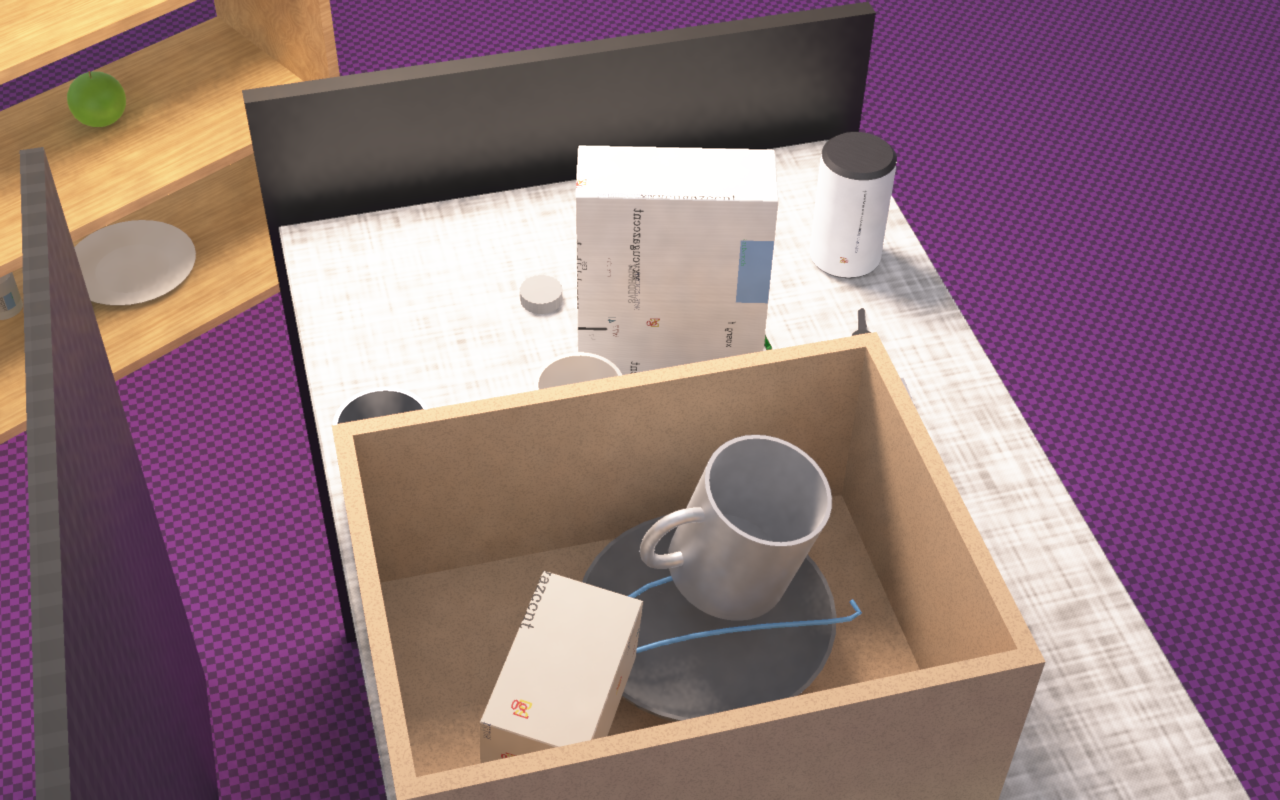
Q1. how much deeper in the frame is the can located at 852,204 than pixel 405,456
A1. About 0.3 meters

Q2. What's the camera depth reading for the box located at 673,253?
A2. About 1.3 meters

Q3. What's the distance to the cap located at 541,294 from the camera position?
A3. About 1.5 meters

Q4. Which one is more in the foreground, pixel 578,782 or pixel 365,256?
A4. Pixel 578,782

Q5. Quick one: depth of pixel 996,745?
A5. About 1.1 meters

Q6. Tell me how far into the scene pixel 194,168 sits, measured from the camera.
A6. About 2.2 meters

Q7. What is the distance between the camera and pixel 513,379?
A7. About 1.4 meters

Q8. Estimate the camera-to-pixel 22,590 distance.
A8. About 2.1 meters

